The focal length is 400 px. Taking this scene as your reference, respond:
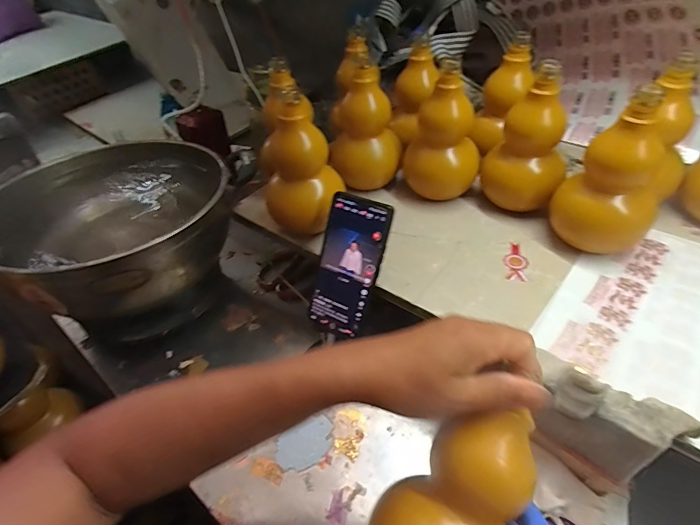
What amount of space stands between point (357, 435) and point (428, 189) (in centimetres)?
33.3

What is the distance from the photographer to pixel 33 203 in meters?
0.562

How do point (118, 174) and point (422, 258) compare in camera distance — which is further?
point (118, 174)

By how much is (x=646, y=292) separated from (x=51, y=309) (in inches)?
25.44

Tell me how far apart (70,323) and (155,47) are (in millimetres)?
685

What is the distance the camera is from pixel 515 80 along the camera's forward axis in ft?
1.742

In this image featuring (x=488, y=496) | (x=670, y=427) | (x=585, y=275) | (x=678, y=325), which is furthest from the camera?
(x=585, y=275)

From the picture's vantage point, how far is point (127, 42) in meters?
1.168

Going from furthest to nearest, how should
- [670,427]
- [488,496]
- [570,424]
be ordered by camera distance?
[570,424] > [670,427] > [488,496]

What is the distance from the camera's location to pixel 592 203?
43.9 cm

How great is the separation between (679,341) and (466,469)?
0.262 metres

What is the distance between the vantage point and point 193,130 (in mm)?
757

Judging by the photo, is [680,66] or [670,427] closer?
[670,427]

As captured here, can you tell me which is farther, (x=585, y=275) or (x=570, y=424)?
(x=585, y=275)

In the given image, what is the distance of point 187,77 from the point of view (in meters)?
0.975

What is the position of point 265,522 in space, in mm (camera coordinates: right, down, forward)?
(-85, 261, 402)

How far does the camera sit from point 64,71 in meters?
1.010

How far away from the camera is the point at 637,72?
22.52 inches

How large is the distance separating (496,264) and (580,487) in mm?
231

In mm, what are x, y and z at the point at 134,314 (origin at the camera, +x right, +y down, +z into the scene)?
(-273, 66, 507)

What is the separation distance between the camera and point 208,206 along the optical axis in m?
0.485

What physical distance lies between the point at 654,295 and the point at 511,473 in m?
0.284

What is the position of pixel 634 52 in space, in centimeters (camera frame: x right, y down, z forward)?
(40.0, -29.5, 56.3)
